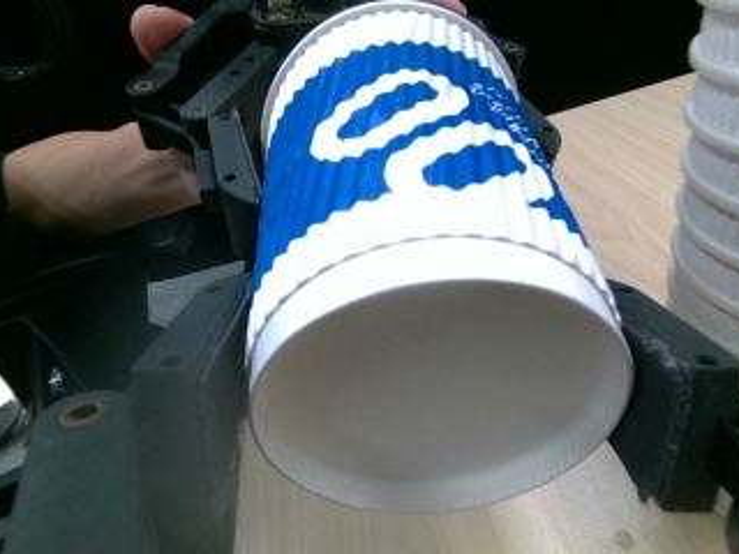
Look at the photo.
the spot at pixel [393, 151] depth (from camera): 2.8 inches
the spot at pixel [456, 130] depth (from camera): 2.9 inches
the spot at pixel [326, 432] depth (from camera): 2.9 inches
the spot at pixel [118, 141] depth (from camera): 13.2 inches
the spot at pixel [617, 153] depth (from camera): 16.2 inches
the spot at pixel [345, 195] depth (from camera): 2.7 inches
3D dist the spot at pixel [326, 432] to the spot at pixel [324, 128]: 1.9 inches
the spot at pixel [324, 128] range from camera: 3.1 inches
